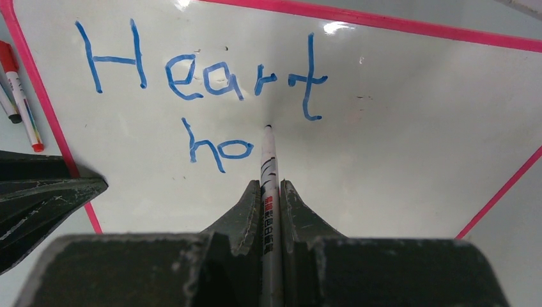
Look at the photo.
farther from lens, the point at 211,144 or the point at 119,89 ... the point at 211,144
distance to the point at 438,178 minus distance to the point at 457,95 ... 5 cm
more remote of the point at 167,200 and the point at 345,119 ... the point at 167,200
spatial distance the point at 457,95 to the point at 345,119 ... 7 cm
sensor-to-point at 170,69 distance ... 16 cm
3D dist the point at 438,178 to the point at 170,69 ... 22 cm
